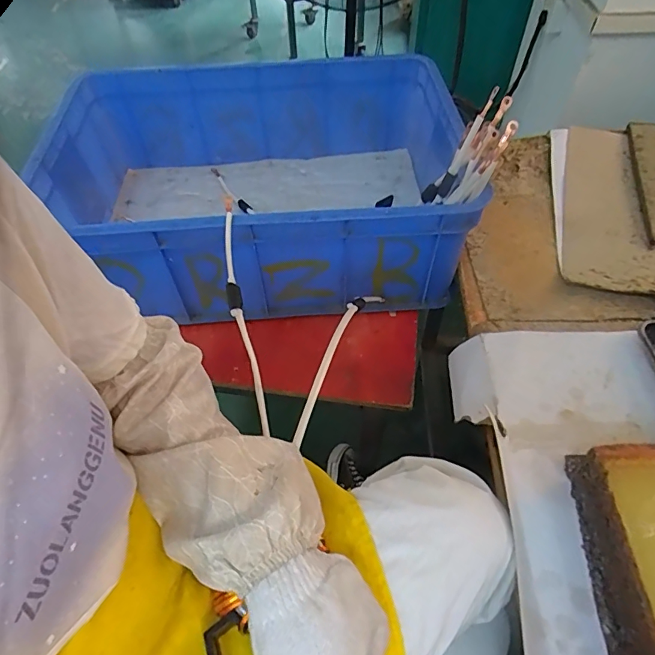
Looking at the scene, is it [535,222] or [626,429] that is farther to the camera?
[535,222]

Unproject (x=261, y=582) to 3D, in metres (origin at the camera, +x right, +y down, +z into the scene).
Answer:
(-0.042, 0.163, 0.294)

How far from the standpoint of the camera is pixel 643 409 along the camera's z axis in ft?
1.685

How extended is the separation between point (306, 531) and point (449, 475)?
0.176m

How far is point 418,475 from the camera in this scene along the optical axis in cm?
44.5

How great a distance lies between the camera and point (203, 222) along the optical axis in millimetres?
541

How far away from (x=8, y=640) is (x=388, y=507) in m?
0.284

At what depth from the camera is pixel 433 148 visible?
0.772 meters

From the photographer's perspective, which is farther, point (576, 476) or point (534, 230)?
point (534, 230)

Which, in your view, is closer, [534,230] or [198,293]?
[198,293]

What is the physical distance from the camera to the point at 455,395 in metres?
0.566

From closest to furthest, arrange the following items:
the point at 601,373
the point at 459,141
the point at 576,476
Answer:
the point at 576,476 < the point at 601,373 < the point at 459,141

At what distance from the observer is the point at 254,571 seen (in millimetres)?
295

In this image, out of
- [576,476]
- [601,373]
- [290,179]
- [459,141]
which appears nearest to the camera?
[576,476]

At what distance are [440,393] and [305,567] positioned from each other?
3.064 feet

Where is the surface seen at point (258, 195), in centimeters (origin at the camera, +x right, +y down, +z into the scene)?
(-13.5, -26.0, 90.5)

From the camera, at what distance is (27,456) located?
223 millimetres

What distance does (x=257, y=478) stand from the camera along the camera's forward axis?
33.9cm

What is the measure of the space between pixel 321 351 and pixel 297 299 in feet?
0.293

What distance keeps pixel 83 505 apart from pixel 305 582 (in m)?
0.147

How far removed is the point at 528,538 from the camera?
434mm

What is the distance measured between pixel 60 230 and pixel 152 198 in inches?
23.84

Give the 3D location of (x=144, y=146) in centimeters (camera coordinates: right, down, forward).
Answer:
(-36.0, -35.6, 90.3)
